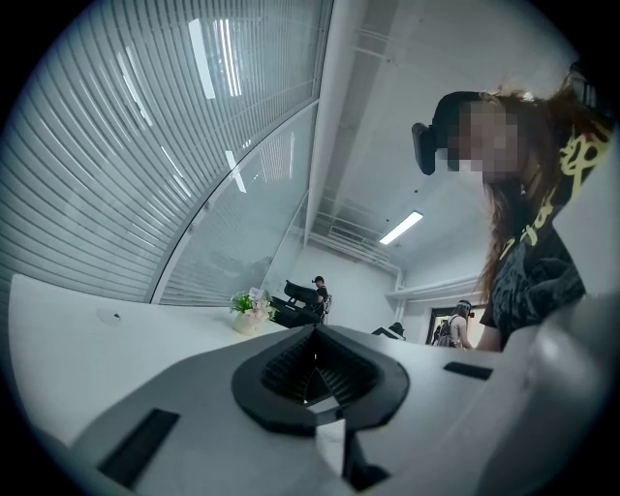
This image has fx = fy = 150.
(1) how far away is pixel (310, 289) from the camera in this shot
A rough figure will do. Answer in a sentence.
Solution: Pixel (310, 289) has a depth from the camera of 1.2 m.
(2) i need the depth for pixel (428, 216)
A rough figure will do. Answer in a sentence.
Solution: Pixel (428, 216) appears at a camera distance of 2.4 m.
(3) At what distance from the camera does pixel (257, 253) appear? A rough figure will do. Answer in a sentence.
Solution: The distance between the lens and pixel (257, 253) is 1.1 m.
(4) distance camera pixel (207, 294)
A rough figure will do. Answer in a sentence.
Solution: In camera coordinates, pixel (207, 294) has a depth of 0.6 m.
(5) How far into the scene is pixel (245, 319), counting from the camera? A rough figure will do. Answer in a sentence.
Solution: The camera sees pixel (245, 319) at a depth of 0.5 m.
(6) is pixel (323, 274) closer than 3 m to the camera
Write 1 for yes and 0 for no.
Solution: 0
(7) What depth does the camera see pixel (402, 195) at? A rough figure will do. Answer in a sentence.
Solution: Looking through the camera, pixel (402, 195) is about 2.3 m away.
